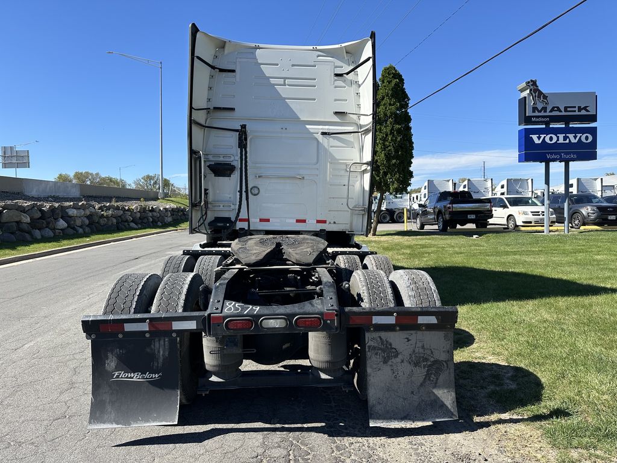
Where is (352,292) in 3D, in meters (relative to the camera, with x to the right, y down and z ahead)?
(0.37, 0.51, 3.92)

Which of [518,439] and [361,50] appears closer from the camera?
[518,439]

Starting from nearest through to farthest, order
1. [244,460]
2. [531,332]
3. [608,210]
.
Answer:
[244,460] < [531,332] < [608,210]

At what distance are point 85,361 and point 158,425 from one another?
6.86ft

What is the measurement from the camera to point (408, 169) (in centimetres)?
2092

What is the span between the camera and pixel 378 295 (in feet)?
11.7

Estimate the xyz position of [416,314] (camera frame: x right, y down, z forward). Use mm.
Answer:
(761, 590, 3305)

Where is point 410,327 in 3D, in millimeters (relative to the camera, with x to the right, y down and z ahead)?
(730, 682, 3338)

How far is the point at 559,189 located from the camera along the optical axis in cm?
6531

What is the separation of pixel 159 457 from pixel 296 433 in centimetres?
94

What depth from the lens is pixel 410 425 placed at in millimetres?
3295

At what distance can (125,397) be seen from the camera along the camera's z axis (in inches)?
130

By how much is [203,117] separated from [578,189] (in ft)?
200

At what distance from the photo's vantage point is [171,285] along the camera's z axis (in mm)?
3609

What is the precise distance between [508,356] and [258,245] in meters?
2.71

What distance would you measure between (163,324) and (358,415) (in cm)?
166

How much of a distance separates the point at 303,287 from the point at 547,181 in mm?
18359

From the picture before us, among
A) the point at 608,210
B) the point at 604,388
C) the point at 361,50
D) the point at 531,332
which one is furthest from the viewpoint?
the point at 608,210

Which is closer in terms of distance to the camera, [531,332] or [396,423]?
[396,423]

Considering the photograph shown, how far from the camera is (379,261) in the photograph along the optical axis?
561 cm

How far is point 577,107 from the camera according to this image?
19.5 m

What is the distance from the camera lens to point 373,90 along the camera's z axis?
6242mm

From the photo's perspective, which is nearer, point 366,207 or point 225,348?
point 225,348
